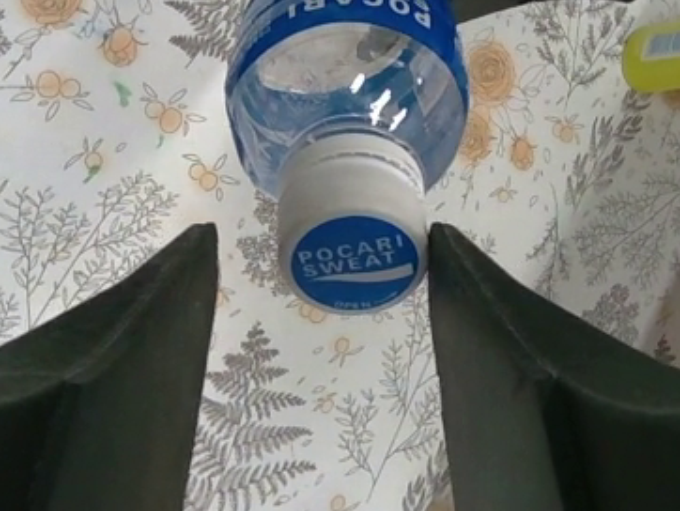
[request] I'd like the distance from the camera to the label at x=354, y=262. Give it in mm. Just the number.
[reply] 139
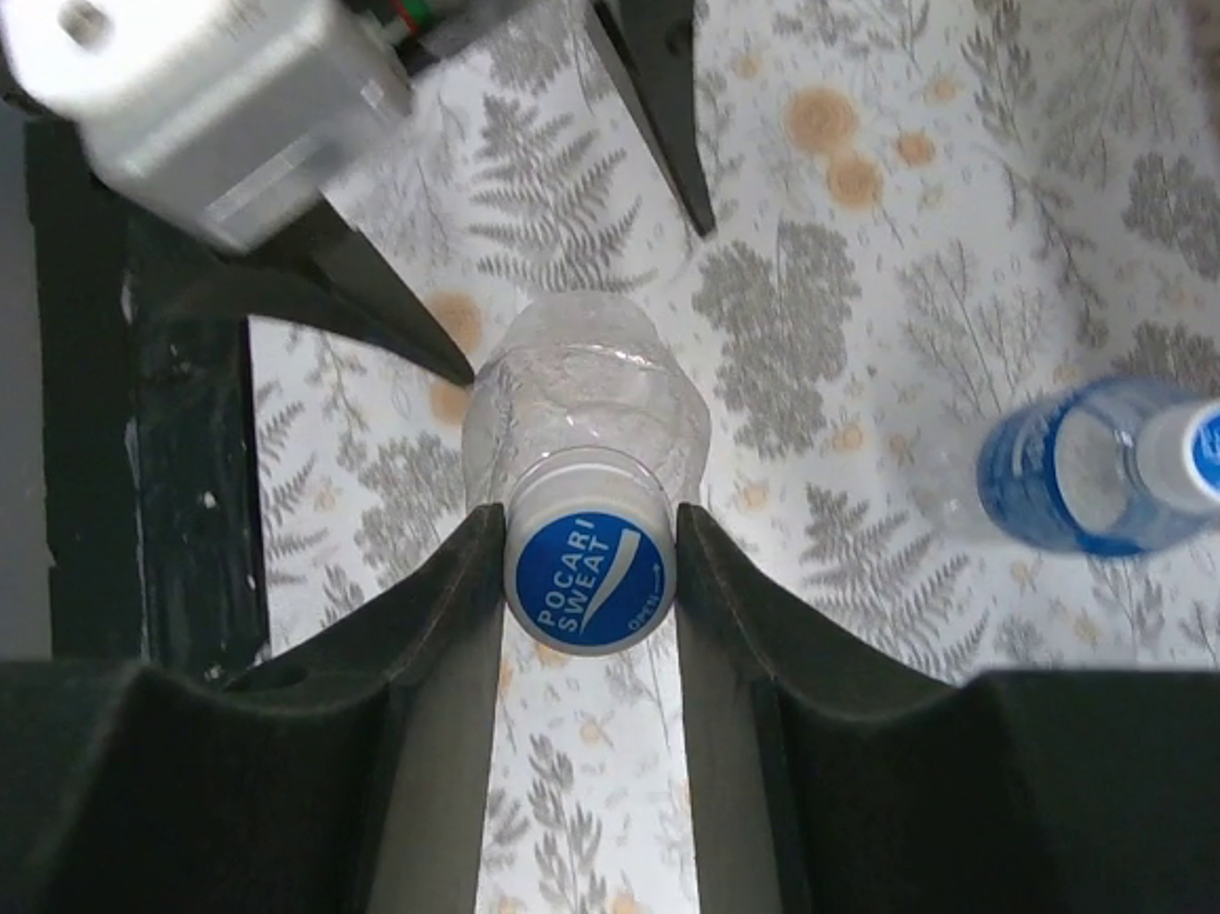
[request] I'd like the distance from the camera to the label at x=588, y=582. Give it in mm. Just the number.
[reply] 137
